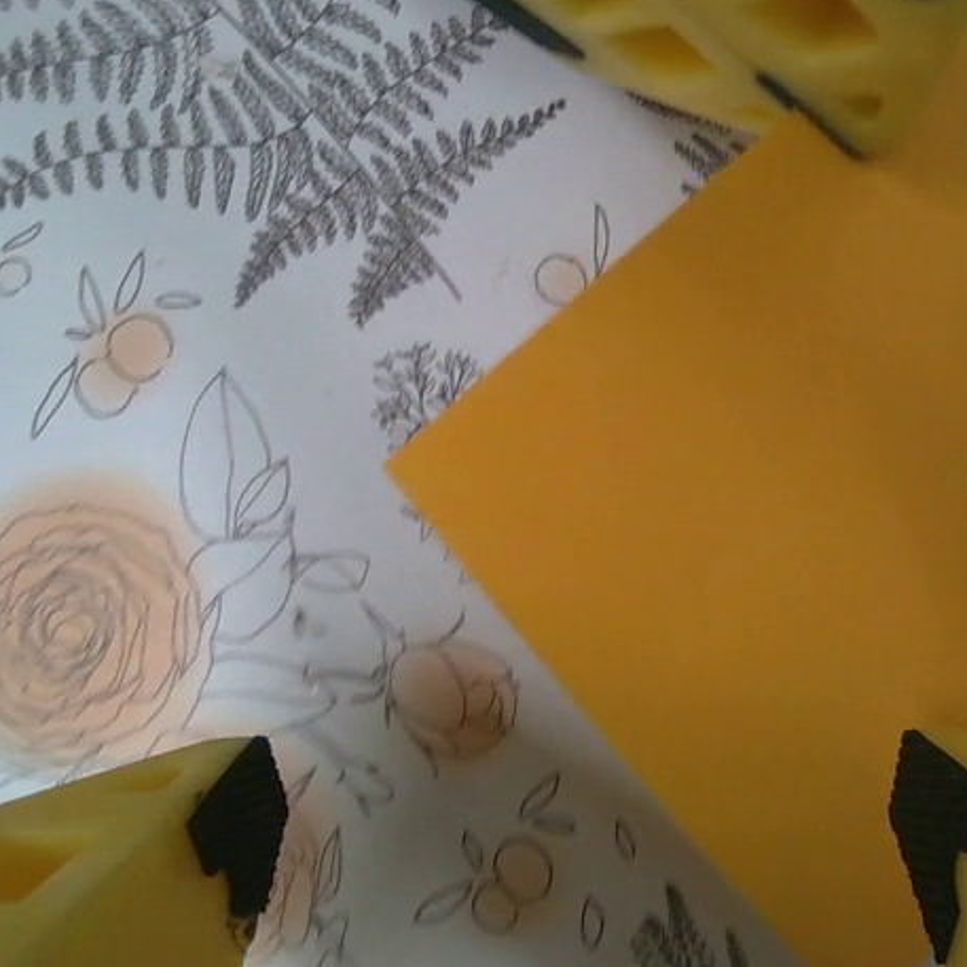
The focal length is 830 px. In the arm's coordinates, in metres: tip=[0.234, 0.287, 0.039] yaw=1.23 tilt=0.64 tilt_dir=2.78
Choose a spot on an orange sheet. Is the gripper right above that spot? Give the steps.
Orange sheet: pixel (881, 458)
Spot straight below the gripper: (586, 741)
Error right in the image ≈ 0.037 m
Error up in the image ≈ 0.036 m
Image right, in the arm's axes = (cos(yaw), sin(yaw)) = (cos(1.23), sin(1.23)) = (0.334, 0.942)
Image up, in the arm's axes = (-sin(yaw), cos(yaw)) = (-0.942, 0.334)
Move = error right × image right + error up × image up = 0.037 × (0.334, 0.942) + 0.036 × (-0.942, 0.334) = (-0.022, 0.047) m
Goal = tip + move = (0.234, 0.287) + (-0.022, 0.047) = (0.212, 0.334) m
Distance to move = √((-0.022)² + 0.047²) = 0.052 m
Lined up (within 0.02 m)? 0.052 ≥ 0.02, so no
